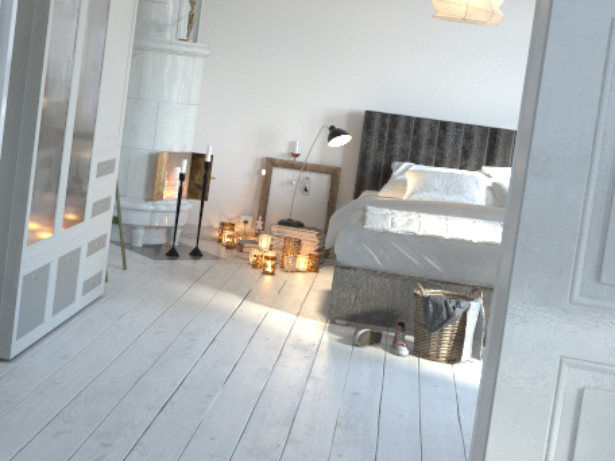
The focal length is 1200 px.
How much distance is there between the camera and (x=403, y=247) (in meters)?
6.07

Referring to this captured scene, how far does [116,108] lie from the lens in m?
5.82

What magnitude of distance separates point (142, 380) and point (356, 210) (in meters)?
2.34

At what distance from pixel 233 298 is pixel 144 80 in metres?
1.79

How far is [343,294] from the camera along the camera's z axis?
6.13m

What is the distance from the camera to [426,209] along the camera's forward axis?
6.80 metres

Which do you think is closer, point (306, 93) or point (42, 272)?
point (42, 272)

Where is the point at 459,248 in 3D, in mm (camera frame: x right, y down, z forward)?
(764, 90, 6045)

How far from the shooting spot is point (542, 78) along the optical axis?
8.21ft

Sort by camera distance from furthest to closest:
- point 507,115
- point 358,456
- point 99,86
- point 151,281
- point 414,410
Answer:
point 507,115, point 151,281, point 99,86, point 414,410, point 358,456

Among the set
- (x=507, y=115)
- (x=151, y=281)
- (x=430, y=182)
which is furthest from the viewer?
(x=507, y=115)

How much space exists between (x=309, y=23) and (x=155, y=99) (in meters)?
1.28

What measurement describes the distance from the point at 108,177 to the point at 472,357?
1970 mm

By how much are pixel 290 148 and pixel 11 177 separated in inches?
150

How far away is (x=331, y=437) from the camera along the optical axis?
433cm

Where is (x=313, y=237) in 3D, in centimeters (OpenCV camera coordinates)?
(4, 5, 783)

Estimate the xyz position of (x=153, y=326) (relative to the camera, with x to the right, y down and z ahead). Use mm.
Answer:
(-721, 448, 5608)

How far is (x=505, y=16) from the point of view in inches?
316

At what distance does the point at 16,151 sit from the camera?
4593mm

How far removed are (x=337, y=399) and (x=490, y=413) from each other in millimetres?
2173

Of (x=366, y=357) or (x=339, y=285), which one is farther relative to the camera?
(x=339, y=285)

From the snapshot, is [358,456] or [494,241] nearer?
[358,456]

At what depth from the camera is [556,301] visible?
255cm
